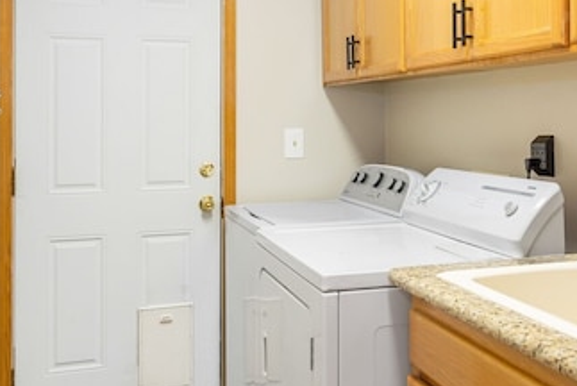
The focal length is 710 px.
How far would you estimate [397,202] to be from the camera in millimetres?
2513

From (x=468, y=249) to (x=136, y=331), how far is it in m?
1.61

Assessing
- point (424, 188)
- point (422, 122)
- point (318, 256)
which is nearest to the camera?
point (318, 256)

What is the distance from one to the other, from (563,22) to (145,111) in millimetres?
1880

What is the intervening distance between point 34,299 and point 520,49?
7.00 feet

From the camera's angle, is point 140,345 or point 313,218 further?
point 140,345

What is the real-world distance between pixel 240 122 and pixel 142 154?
0.42m

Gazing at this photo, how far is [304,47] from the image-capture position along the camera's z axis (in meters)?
3.06

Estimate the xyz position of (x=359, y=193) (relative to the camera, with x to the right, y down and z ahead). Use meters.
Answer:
(0.29, 0.00, 2.86)

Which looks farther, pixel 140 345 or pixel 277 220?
pixel 140 345

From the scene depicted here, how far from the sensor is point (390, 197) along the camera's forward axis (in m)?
2.59

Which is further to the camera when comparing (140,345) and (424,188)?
(140,345)

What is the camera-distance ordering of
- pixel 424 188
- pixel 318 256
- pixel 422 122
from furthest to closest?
pixel 422 122 → pixel 424 188 → pixel 318 256

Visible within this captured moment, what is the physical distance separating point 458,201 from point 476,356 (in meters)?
0.86

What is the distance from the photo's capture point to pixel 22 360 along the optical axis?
290 centimetres

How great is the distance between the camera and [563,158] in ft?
6.47

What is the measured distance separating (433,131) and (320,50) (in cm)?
67

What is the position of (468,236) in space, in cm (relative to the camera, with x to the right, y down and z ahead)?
(50, 12, 193)

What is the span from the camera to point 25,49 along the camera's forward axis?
2776mm

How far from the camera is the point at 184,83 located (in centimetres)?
294

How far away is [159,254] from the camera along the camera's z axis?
2990 millimetres

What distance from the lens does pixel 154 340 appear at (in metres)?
3.01

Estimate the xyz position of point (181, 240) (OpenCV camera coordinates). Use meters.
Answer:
(-0.44, 0.19, 3.00)
